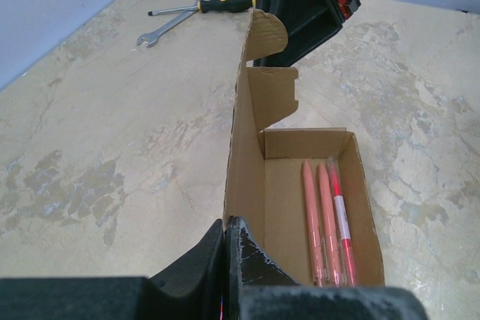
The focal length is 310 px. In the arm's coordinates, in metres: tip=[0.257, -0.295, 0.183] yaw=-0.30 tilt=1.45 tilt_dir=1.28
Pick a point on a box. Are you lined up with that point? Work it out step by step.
Box: at (268, 151)
Where the gripper would land if lowered vertically: (258, 300)
Gap right in the image ≈ 0.017 m
Gap up in the image ≈ 0.159 m
Image right, in the arm's axes = (cos(yaw), sin(yaw)) = (cos(-0.30), sin(-0.30)) = (0.955, -0.296)
Image up, in the arm's axes = (-sin(yaw), cos(yaw)) = (0.296, 0.955)
Move = gap right × image right + gap up × image up = 0.017 × (0.955, -0.296) + 0.159 × (0.296, 0.955) = (0.063, 0.147) m
Target = tip + move = (0.257, -0.295) + (0.063, 0.147) = (0.320, -0.148) m
Length of the move = √(0.063² + 0.147²) = 0.160 m
Lined up (within 0.02 m)? 0.160 ≥ 0.02, so no
